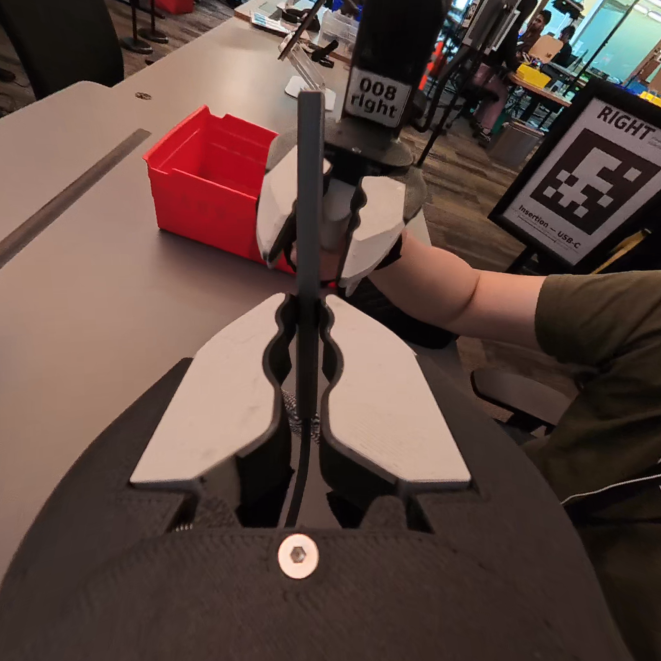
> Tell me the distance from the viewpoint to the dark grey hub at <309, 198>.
116 mm
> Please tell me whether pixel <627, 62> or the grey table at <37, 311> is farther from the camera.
Pixel <627, 62>
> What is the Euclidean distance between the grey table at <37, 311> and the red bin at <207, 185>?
224 mm
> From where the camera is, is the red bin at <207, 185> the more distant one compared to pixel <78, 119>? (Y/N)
N
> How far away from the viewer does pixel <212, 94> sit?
861 mm
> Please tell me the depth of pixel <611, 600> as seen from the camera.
357 mm
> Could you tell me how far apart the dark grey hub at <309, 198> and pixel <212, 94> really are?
998 mm
